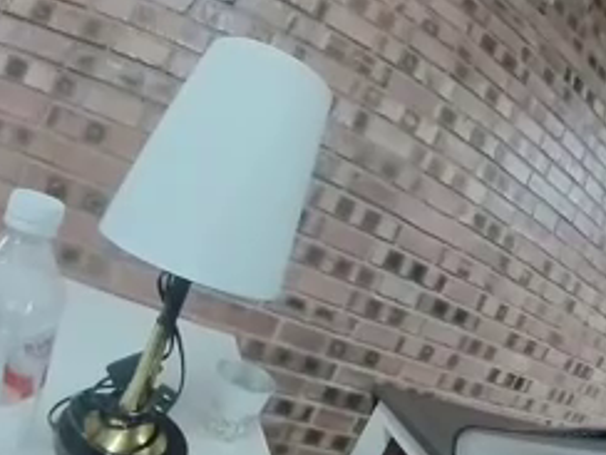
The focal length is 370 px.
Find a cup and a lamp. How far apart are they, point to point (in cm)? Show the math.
Cup: pixel (239, 389), depth ≈ 39.2 cm
Lamp: pixel (212, 195), depth ≈ 24.1 cm
Gap across the image ≈ 17.9 cm
Depth gap = 39.2 - 24.1 = 15.1 cm
Distance = √(gap across the image² + depth gap²) = √(17.9² + 15.1²) = 23.4 cm
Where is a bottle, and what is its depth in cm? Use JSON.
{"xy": [8, 304], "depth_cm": 17.8}
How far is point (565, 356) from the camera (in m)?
1.105
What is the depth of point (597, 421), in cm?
128.4
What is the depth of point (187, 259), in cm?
23.7
